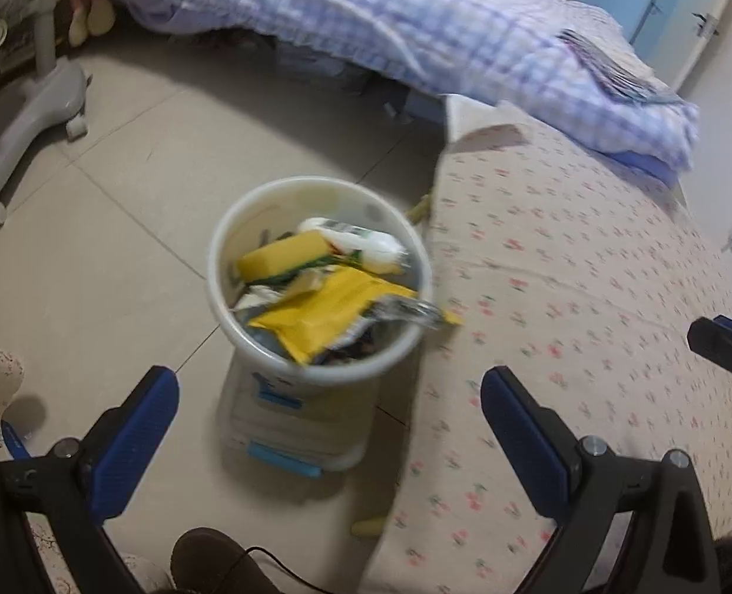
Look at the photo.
The point at (282, 574) has a depth from the camera of 15.9 in.
The point at (463, 288) has a depth from the camera of 11.9 in.
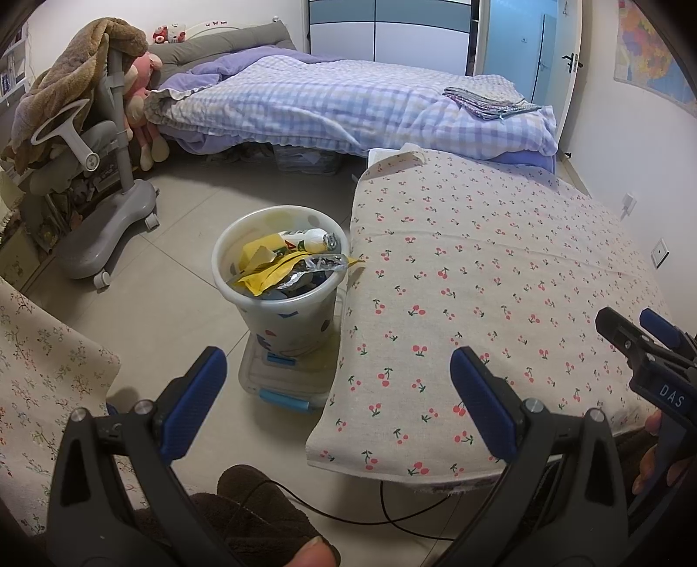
The point at (213, 264) has a depth from the camera of 12.7 in.
The point at (306, 299) has a depth from the camera of 11.8 in.
